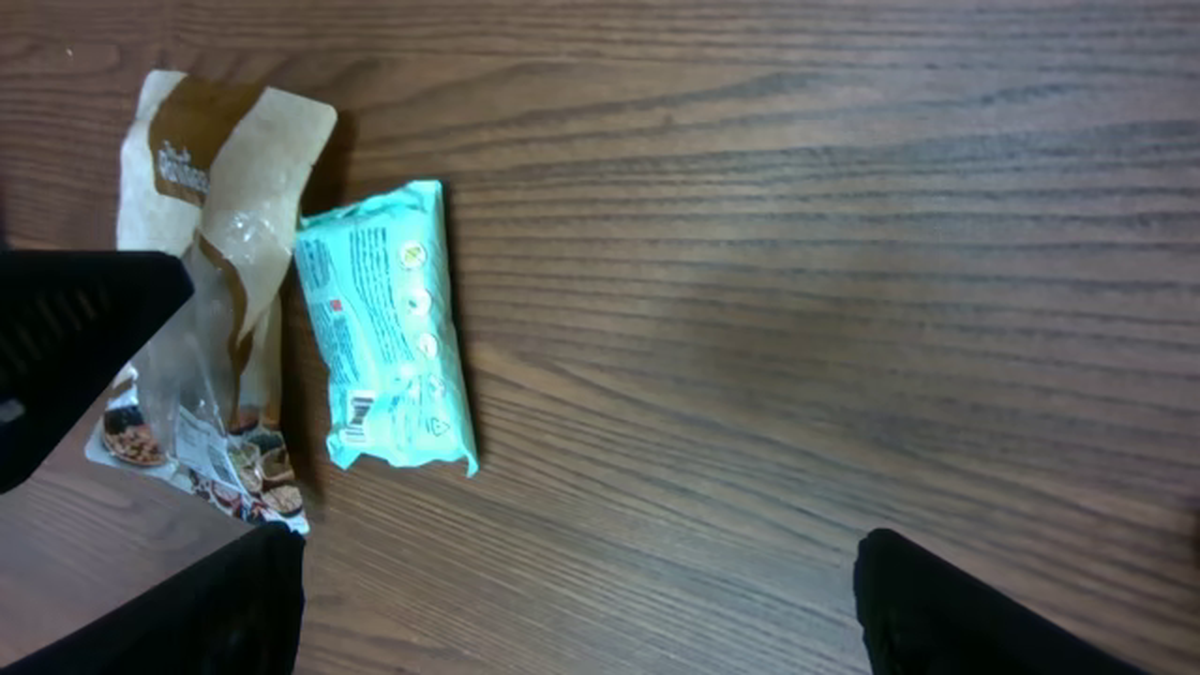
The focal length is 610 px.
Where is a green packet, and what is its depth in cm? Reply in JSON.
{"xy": [372, 261], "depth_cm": 25.5}
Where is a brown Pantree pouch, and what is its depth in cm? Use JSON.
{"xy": [222, 147], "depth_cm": 26.7}
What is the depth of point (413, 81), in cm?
26.4
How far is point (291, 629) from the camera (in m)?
0.093
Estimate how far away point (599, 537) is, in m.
0.265
